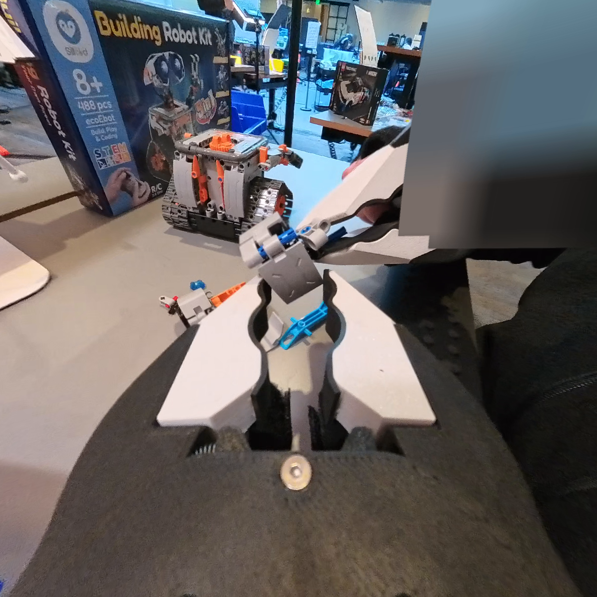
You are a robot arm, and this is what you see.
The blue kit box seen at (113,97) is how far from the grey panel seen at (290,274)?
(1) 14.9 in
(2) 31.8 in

(1)

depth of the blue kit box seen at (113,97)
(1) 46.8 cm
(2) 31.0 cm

(2)

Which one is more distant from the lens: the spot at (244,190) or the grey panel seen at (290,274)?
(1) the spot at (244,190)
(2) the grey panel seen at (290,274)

(1)

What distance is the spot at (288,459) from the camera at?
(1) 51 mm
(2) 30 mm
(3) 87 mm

(1)

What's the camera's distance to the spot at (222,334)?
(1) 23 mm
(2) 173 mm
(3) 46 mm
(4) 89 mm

(4)

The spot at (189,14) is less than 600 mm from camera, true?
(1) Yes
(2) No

(1)

